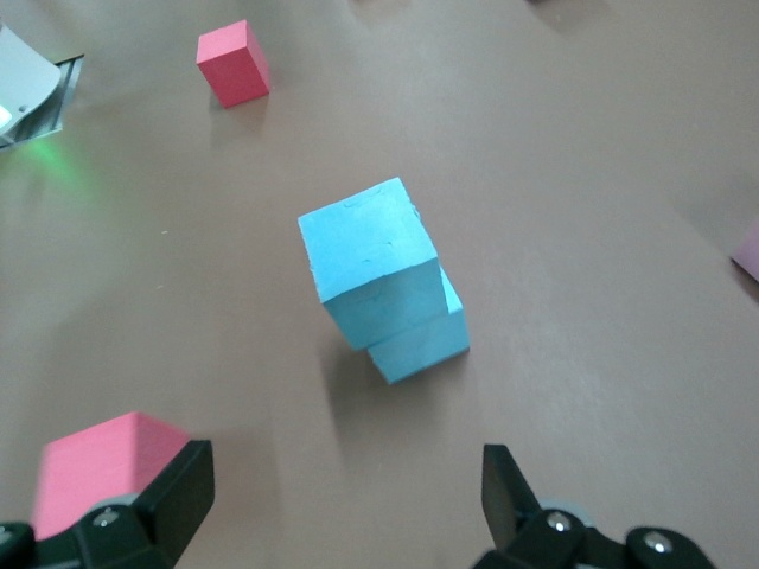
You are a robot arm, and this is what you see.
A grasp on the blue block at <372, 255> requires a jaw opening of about 5.9 centimeters.
